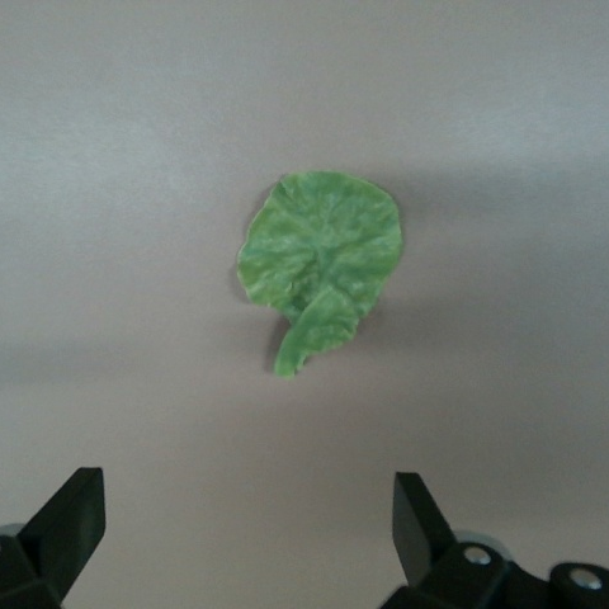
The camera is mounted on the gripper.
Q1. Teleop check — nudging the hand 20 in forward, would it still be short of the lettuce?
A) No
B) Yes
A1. A) No

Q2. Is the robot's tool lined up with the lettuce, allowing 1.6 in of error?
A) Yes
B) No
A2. B) No

